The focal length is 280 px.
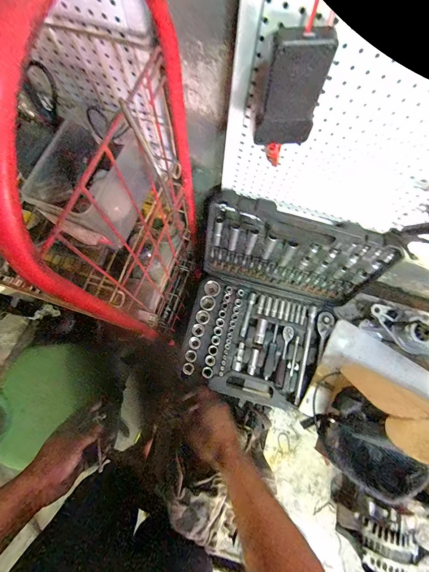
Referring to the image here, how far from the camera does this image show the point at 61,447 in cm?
45.4

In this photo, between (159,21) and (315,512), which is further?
(315,512)

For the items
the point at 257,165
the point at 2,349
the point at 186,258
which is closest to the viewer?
the point at 257,165

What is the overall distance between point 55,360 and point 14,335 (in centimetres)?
21.6

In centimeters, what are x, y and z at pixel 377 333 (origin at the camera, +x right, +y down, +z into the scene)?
(43.5, 12.6, 74.1)

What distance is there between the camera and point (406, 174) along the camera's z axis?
0.381 meters

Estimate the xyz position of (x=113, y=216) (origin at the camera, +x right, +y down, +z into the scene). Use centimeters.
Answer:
(-14.9, -10.3, 41.3)

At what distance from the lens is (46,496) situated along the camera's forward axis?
0.410m

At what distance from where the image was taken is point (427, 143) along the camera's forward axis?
0.328m

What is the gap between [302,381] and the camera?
2.287ft

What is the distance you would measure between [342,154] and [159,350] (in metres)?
0.886

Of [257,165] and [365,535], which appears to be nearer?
[257,165]

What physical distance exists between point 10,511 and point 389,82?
68.9 cm

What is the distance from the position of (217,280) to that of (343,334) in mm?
354

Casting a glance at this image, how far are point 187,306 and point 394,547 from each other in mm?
803

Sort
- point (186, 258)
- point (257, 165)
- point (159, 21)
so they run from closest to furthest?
1. point (159, 21)
2. point (257, 165)
3. point (186, 258)

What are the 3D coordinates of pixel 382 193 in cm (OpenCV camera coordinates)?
(26.2, -14.4, 43.4)

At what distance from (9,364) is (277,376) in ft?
3.486

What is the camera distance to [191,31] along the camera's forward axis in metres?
0.322

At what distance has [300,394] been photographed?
2.281 ft

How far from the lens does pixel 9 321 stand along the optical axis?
1067 millimetres

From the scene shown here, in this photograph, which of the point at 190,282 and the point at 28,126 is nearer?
the point at 28,126

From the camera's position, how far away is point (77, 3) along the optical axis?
0.301 metres
